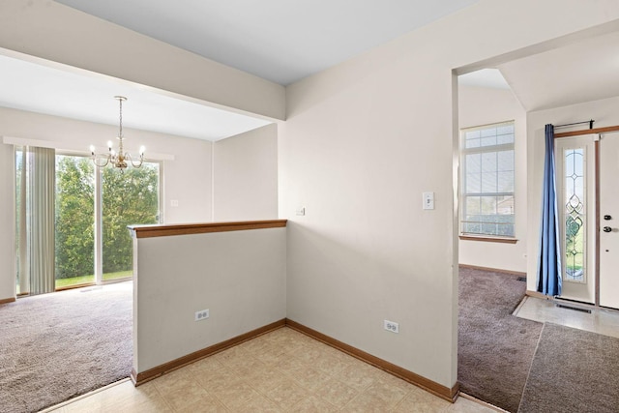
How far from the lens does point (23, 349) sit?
261 cm

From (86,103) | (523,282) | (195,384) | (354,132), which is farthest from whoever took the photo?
(523,282)

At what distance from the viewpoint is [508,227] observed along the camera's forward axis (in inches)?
205

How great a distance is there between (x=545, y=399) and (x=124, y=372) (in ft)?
9.95

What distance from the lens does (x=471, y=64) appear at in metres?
1.88

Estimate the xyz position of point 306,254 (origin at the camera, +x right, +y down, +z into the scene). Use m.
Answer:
(-0.04, 0.50, 2.99)

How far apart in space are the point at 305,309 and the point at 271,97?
2.29m

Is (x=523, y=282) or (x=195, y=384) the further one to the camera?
(x=523, y=282)

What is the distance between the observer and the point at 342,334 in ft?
8.63

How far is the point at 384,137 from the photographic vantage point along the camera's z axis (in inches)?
91.6

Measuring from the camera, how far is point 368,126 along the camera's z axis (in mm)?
2436

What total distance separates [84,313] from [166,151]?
2.98 m

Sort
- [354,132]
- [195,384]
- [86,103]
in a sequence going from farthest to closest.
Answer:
[86,103] → [354,132] → [195,384]

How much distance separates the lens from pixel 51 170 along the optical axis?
4203mm

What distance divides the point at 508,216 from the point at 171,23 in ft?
18.9

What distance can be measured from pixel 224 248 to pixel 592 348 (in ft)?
11.2

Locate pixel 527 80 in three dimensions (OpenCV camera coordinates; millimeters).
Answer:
(2308, -1331, 3029)

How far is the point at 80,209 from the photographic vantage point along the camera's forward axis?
454 centimetres

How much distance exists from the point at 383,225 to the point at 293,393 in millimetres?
1399

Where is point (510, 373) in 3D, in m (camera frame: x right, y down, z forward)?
(1.53, 1.28, 2.18)

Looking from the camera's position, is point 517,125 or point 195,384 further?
point 517,125

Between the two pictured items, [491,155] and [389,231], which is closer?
[389,231]

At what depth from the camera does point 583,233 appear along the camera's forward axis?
3654 mm
